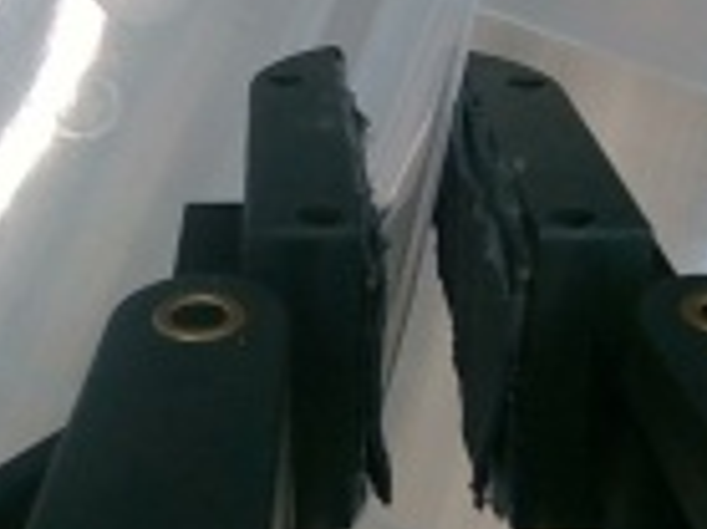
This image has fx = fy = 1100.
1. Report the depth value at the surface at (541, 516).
3.5 in
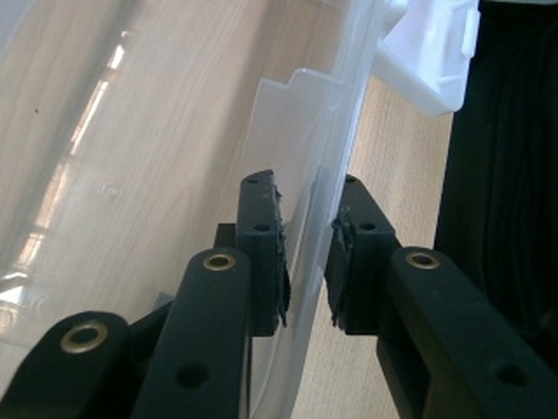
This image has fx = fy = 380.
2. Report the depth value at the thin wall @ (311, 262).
3.5 in
